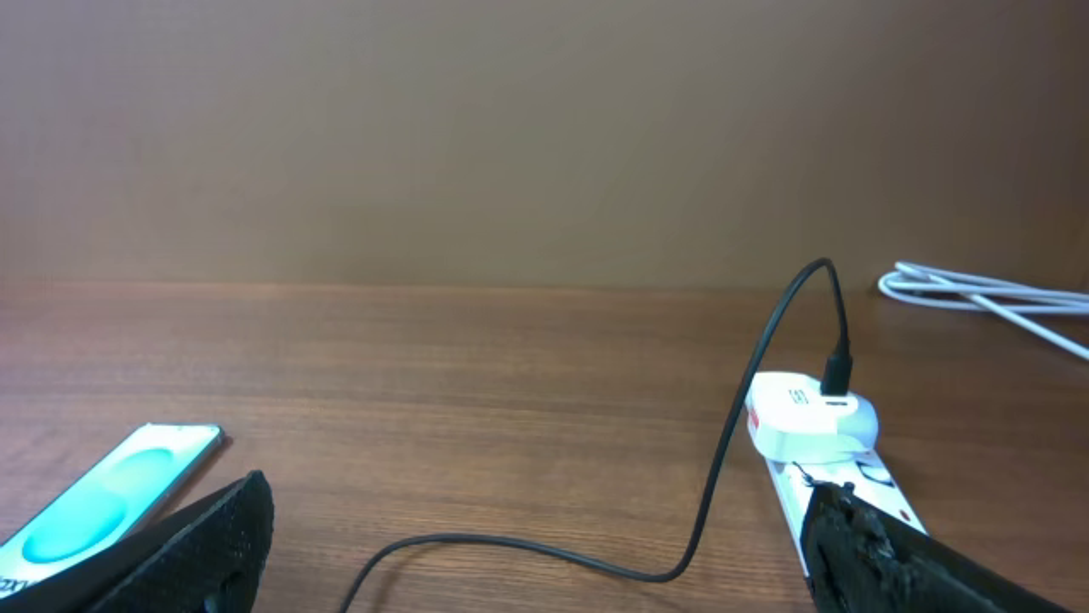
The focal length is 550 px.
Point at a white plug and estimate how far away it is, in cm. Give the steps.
Location: (810, 428)
Opposite edges: (811, 377), (811, 462)
Span in the image = 462 - 377 = 85 px
Actual span ≈ 5.5 cm
Depth = focal length * actual span / span in the image = 550 * 5.5 / 85 = 35.6 cm
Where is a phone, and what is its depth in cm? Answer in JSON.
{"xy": [111, 501], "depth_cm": 34.3}
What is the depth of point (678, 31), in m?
0.526
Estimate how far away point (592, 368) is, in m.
0.486
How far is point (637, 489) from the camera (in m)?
0.355
